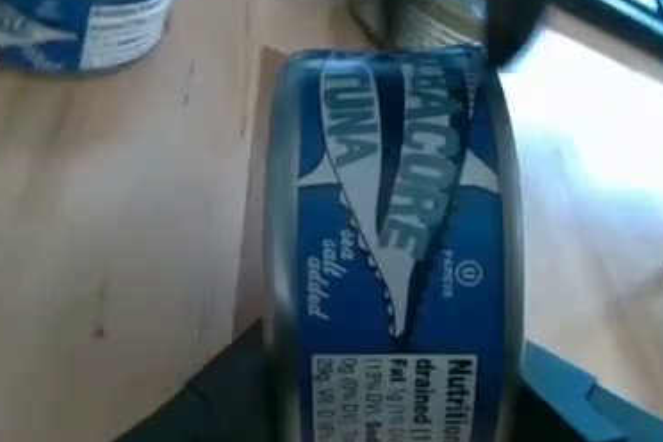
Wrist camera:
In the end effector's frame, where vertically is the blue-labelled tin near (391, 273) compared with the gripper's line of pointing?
up 2.5 cm

